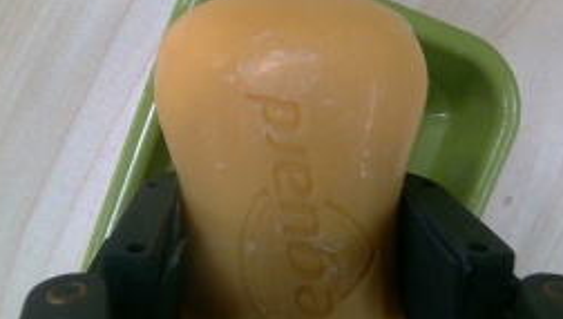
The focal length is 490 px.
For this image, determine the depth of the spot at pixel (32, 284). It's roughly 150 mm from the lens.
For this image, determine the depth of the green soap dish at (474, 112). It's roughly 137 mm from the lens.
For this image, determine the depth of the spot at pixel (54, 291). It's roughly 66 mm from the lens.
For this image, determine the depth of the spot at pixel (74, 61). It's roughly 149 mm from the lens.
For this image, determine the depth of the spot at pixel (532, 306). It's roughly 66 mm from the lens.
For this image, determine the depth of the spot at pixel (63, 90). It's roughly 149 mm from the lens.
